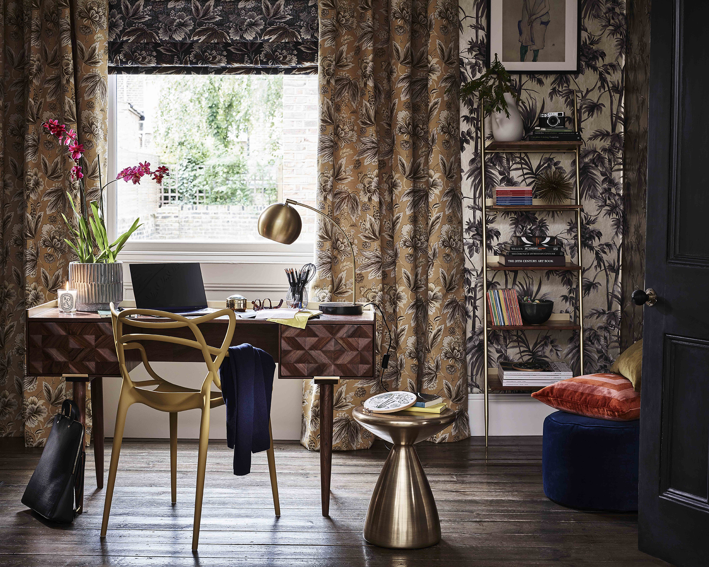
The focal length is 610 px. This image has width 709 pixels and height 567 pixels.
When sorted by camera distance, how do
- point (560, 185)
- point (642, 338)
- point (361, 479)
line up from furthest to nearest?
1. point (560, 185)
2. point (361, 479)
3. point (642, 338)

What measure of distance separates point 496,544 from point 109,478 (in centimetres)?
141

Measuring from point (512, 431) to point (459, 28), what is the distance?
7.51ft

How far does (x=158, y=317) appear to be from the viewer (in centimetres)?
235

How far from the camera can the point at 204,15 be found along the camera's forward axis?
3.34 metres

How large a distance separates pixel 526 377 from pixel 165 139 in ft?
8.01

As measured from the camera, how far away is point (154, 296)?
8.78ft

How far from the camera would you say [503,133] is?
3275mm

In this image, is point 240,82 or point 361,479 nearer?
point 361,479

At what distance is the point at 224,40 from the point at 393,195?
1252 millimetres

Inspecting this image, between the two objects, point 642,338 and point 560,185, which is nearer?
point 642,338

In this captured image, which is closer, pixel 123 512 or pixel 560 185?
pixel 123 512

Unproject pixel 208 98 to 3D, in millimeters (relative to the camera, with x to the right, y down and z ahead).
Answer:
(-844, -1070, 3523)

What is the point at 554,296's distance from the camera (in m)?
3.51

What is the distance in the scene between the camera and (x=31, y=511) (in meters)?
2.41

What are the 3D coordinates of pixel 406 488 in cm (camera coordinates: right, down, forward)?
(18, 72, 212)

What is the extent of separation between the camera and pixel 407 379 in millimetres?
3373

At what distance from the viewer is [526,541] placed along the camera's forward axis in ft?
7.22

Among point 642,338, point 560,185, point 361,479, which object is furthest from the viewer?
point 560,185

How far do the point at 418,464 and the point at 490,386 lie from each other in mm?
1207

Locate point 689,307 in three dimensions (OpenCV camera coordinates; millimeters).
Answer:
(1087, 77, 1977)

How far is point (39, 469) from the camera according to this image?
7.84ft

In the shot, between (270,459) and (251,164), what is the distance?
72.0 inches
